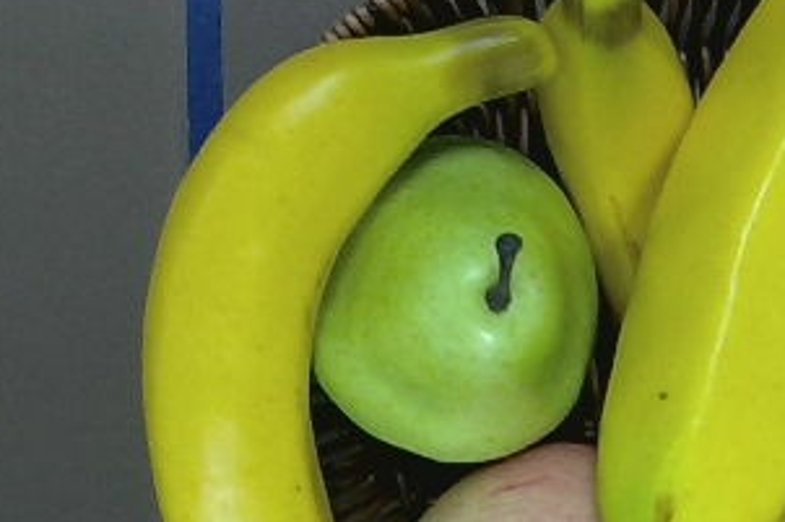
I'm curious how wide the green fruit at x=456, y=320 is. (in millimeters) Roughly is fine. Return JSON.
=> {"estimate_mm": 60}
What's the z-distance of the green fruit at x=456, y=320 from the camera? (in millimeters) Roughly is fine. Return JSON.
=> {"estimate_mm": 257}
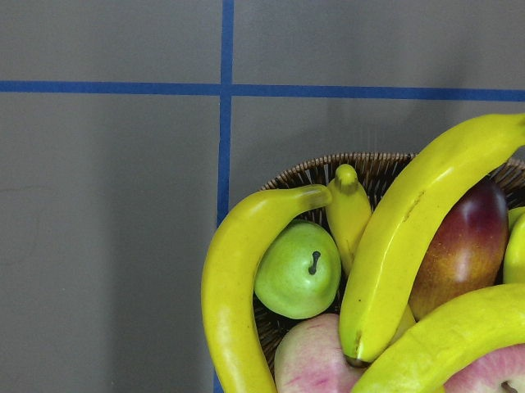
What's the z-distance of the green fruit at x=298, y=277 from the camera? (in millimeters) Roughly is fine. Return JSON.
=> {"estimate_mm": 265}
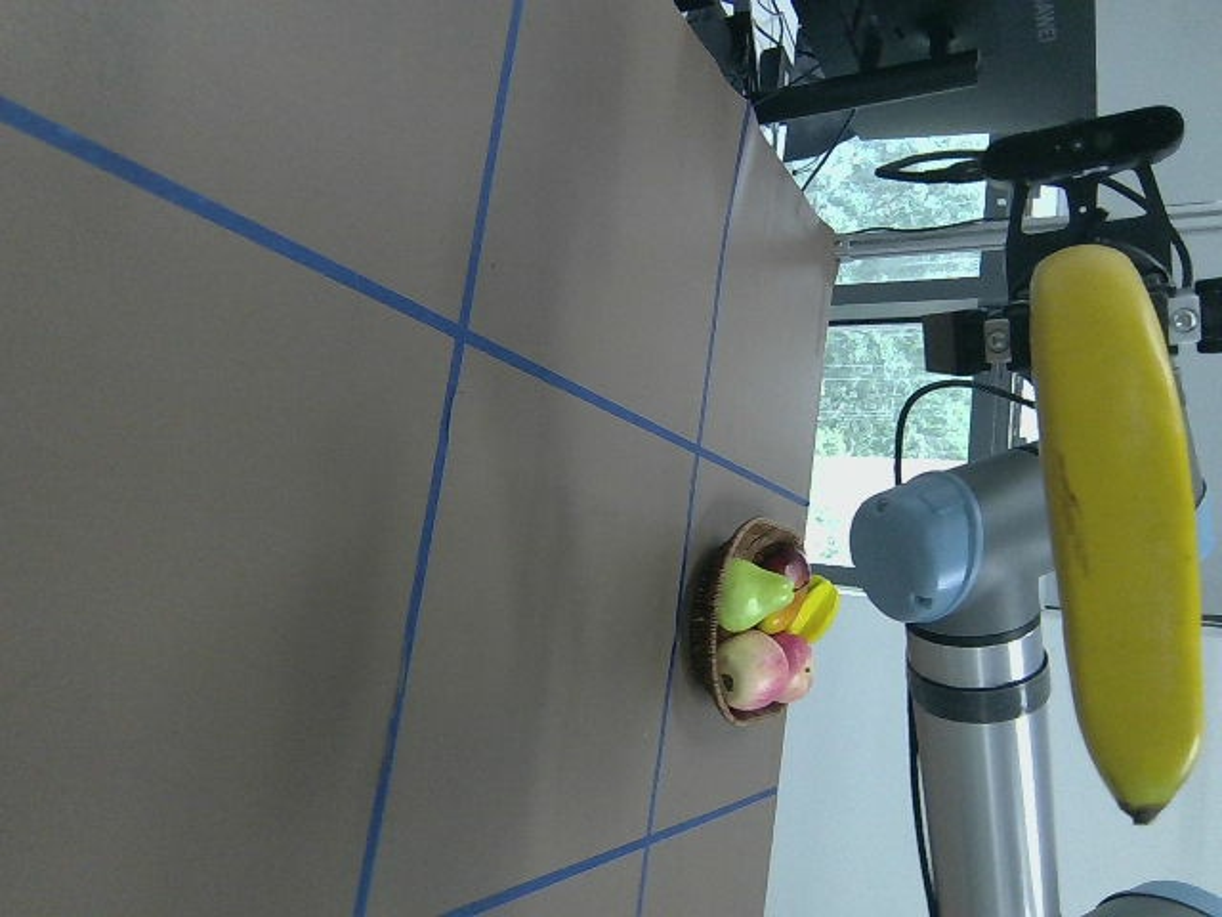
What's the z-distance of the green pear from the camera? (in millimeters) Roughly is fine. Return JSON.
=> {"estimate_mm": 919}
